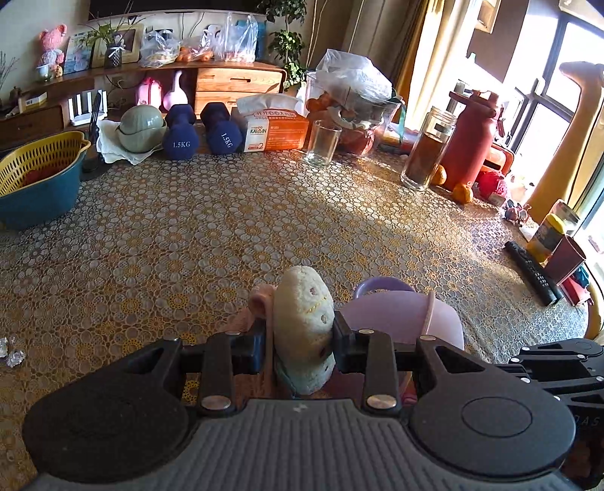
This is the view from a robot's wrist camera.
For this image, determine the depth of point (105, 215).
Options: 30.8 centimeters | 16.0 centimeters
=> 30.8 centimeters
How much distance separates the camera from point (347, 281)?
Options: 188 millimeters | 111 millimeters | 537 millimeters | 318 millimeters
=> 318 millimeters
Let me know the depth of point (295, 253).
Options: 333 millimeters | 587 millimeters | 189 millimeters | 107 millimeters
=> 333 millimeters
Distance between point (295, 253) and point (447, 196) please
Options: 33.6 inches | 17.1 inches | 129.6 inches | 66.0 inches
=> 17.1 inches
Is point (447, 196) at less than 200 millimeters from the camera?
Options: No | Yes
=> No
